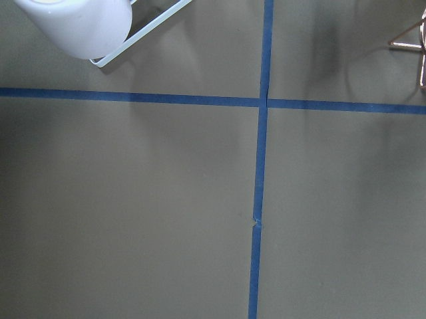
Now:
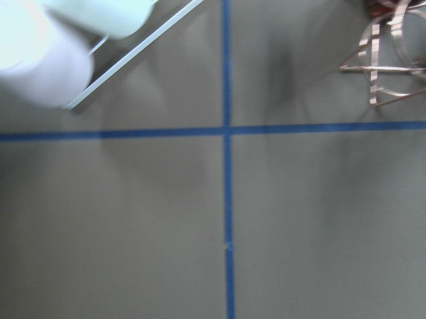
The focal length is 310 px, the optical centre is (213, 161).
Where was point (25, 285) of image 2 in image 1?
[41, 248]
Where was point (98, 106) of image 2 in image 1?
[129, 66]
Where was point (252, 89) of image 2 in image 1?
[294, 60]
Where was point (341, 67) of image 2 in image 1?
[391, 44]
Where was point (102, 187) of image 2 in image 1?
[128, 152]
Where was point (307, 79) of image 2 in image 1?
[354, 54]
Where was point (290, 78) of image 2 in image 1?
[336, 51]
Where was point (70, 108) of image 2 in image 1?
[100, 66]
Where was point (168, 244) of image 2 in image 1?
[193, 217]
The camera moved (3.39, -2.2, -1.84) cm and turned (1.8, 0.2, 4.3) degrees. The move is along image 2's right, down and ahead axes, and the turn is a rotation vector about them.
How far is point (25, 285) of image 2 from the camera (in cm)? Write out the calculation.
In image 1: (41, 248)
Lens distortion: small
With the camera's turn undone = (41, 248) rotated by (-1.8, -0.2, -4.3) degrees = (45, 272)
Disparity in x = 45 - 25 = 20 px
Pixels from centre = 45 - 213 = -168 px
Depth = (focal length * move right - pixels from centre * move ahead) / disparity = (310 * 3.39 - (-168) * (-1.84)) / 20 = (1050.9 - 309.12) / 20 = 741.78 / 20 = 37.1 cm
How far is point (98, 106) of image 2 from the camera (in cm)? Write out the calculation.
In image 1: (129, 66)
Lens distortion: small
With the camera's turn undone = (129, 66) rotated by (-1.8, -0.2, -4.3) degrees = (122, 83)
Disparity in x = 122 - 98 = 24 px
Pixels from centre = 122 - 213 = -91 px
Depth = (focal length * move right - pixels from centre * move ahead) / disparity = (310 * 3.39 - (-91) * (-1.84)) / 24 = (1050.9 - 167.44) / 24 = 883.46 / 24 = 36.8 cm
